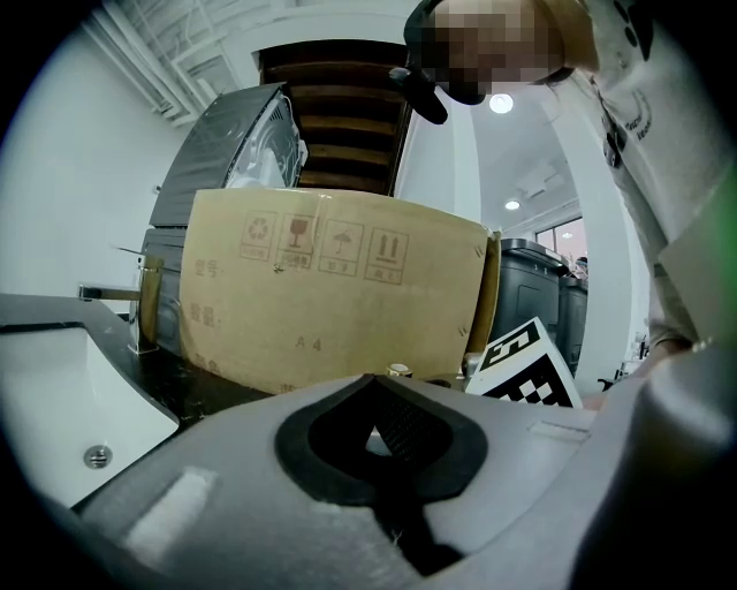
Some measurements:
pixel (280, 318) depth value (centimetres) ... 21.9
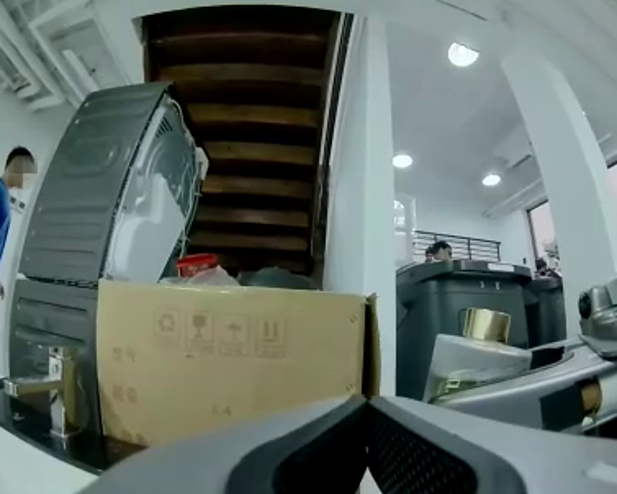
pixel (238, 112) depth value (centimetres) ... 162.9
